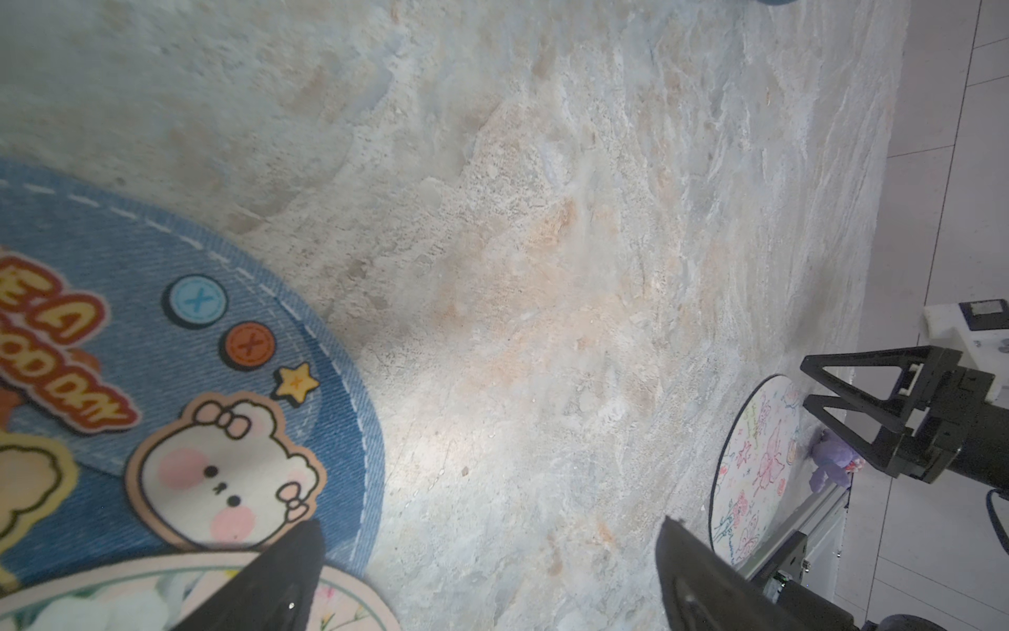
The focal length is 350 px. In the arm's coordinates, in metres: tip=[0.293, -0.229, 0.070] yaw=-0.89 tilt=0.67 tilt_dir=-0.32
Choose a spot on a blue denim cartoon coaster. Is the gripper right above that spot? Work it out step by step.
Blue denim cartoon coaster: at (163, 382)
Where the gripper would land: (415, 440)
Offset right in the picture ≈ -0.073 m
Offset up in the picture ≈ 0.034 m
Picture right, in the arm's axes = (cos(yaw), sin(yaw)) = (cos(-0.89), sin(-0.89)) = (0.629, -0.777)
Picture up, in the arm's axes = (-sin(yaw), cos(yaw)) = (0.777, 0.629)
Move = offset right × picture right + offset up × picture up = -0.073 × (0.629, -0.777) + 0.034 × (0.777, 0.629) = (-0.019, 0.078) m
Goal = tip + move = (0.293, -0.229) + (-0.019, 0.078) = (0.274, -0.151) m
Distance to move = √((-0.019)² + 0.078²) = 0.080 m
Lined up (within 0.02 m)? 0.080 ≥ 0.02, so no
